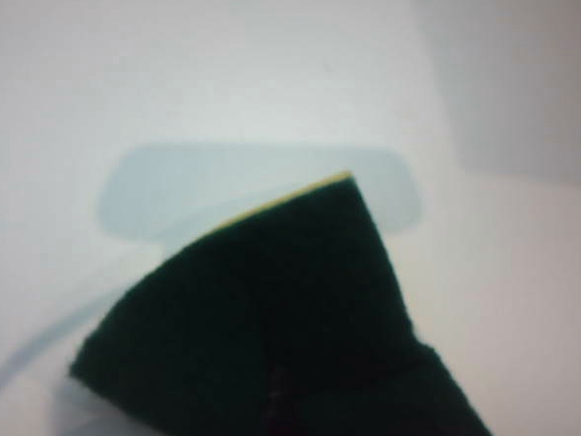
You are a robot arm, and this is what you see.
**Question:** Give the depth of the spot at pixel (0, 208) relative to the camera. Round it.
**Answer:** 10 cm

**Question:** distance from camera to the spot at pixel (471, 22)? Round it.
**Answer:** 14 cm

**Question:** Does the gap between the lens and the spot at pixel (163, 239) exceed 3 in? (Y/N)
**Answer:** Y

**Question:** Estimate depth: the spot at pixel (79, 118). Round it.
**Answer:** 11 cm

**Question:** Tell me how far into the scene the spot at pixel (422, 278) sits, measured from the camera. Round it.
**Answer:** 12 cm

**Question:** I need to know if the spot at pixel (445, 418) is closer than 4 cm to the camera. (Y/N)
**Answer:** N

